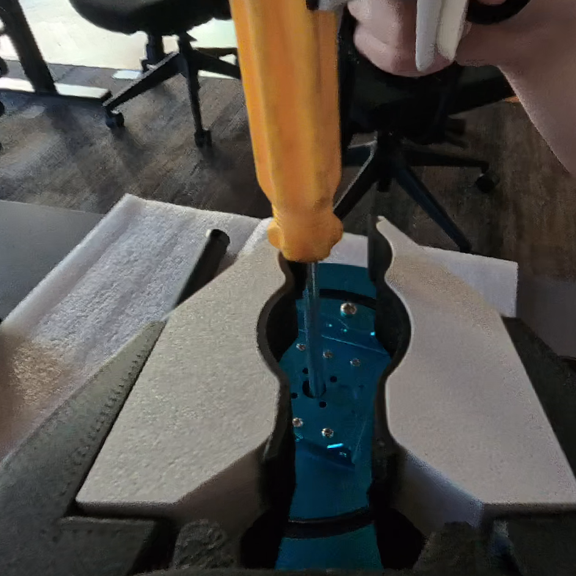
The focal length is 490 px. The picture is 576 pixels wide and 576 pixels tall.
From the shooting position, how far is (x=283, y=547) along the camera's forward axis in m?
0.14

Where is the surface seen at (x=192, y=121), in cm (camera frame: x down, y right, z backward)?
(-64.1, -34.6, -189.8)

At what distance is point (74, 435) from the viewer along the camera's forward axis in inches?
3.07

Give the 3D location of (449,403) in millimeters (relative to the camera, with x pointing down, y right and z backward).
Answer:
(18, 26, -76)

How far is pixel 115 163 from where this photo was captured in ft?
5.69

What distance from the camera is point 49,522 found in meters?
0.07

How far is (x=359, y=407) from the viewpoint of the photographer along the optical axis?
0.522 ft

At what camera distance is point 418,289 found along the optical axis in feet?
0.33

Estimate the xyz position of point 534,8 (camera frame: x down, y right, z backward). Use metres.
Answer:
(-0.109, 0.097, -0.178)

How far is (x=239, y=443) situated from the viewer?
0.243ft

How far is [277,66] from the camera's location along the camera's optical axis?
83mm

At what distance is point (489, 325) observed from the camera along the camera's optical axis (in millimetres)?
90
